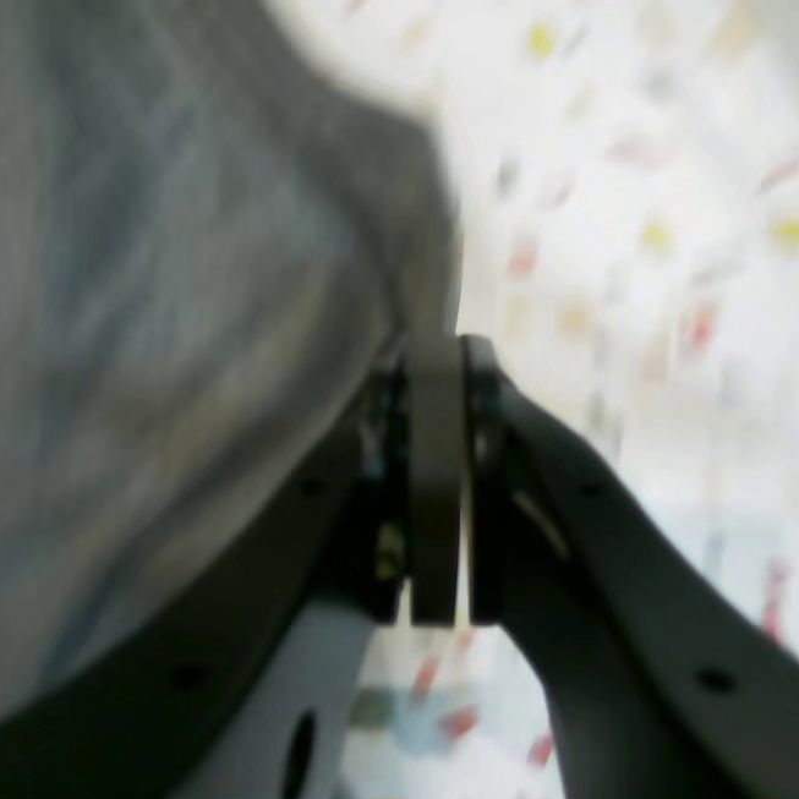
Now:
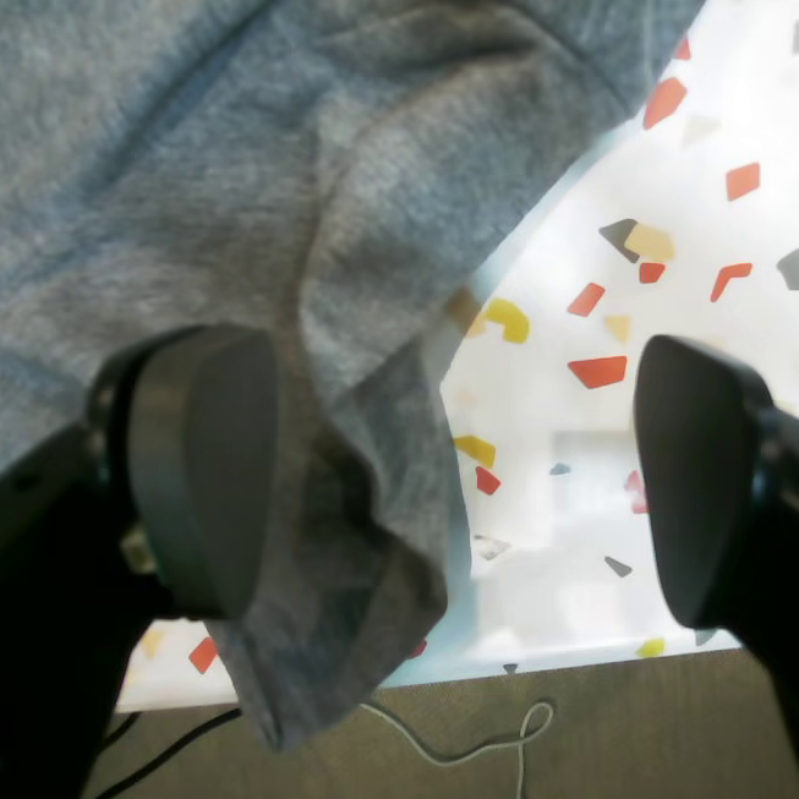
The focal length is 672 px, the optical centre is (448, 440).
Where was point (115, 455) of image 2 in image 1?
on the gripper
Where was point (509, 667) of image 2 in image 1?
out of view
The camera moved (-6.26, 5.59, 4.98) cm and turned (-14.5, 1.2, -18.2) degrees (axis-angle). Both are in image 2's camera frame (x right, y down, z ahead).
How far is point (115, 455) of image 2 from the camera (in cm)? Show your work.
Same point in image 1: it moves with the camera, so can't triangulate
Depth by eye ~ 7.6 cm
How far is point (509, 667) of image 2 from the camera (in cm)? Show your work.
Same point in image 1: out of view, so can't triangulate
Depth by eye ~ 19.7 cm
